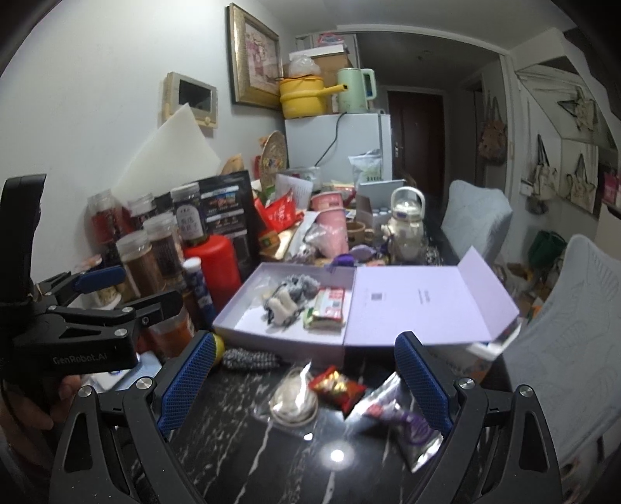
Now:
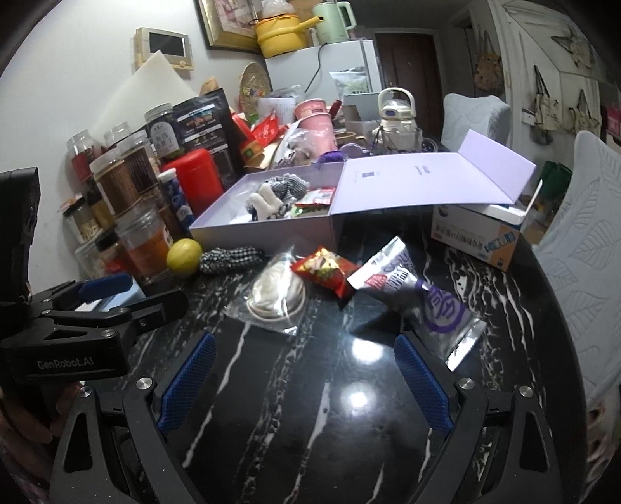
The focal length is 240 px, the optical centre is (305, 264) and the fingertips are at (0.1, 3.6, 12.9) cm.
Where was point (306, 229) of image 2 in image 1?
[322, 351]
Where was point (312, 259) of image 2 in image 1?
[326, 381]
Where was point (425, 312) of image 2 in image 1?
[406, 433]
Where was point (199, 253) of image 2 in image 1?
[222, 349]
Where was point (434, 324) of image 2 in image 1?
[411, 440]
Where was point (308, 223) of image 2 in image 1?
[324, 347]
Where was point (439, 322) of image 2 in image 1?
[414, 440]
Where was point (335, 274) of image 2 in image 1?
[343, 395]
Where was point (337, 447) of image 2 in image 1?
out of view
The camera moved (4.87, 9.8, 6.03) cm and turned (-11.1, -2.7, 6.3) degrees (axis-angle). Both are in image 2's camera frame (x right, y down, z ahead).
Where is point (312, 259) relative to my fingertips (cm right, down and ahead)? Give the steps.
Match in image 1: (326, 381)
Lens distortion: too large to triangulate
Estimated depth ≈ 25.6 cm
Right of the camera = (x - centre x) * depth / focal length = (312 - 305) * 25.6 / 240 = 0.7 cm
Down from the camera = (y - centre y) * depth / focal length = (259 - 264) * 25.6 / 240 = -0.5 cm
From the fingertips = (right, down, depth) - fingertips = (0.7, -0.5, 25.6) - (0.1, 3.6, 12.9) = (0.6, -4.1, 12.7) cm
Between the fingers? no
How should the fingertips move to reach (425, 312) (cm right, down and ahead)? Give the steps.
Match in image 1: (406, 433)
Lens distortion: too large to triangulate
Estimated depth ≈ 17.0 cm
Right of the camera ≈ 9.5 cm
Down from the camera ≈ 3.8 cm
From the fingertips = (right, down, depth) - fingertips = (9.5, 3.8, 17.0) - (0.1, 3.6, 12.9) = (9.4, 0.2, 4.1) cm
Between the fingers? no
